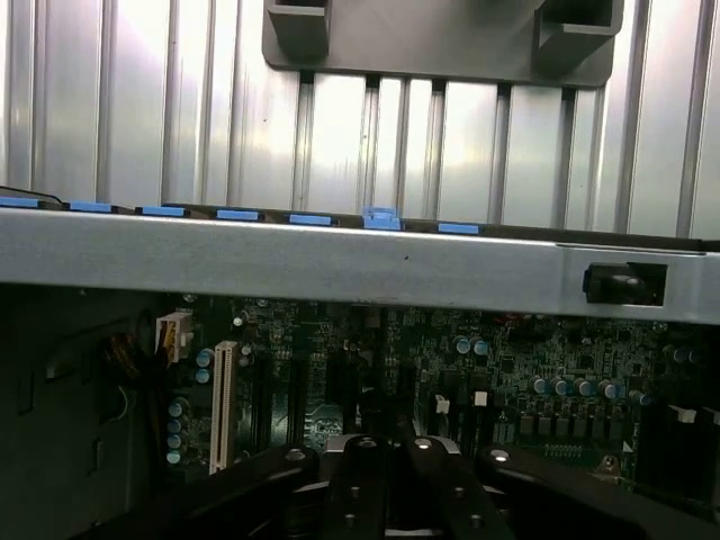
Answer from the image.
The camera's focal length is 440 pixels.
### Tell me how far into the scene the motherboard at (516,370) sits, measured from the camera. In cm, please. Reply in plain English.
Looks like 25.4 centimetres.

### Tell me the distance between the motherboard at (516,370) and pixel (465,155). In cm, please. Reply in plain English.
I get 13.0 centimetres.

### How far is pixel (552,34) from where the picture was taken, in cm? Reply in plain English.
Pixel (552,34) sits about 23.3 centimetres away.

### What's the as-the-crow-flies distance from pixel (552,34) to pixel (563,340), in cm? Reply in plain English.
Somewhere around 16.8 centimetres.

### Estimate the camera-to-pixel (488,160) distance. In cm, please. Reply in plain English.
Approximately 26.6 centimetres.

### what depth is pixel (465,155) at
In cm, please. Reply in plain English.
Its depth is about 26.6 centimetres.

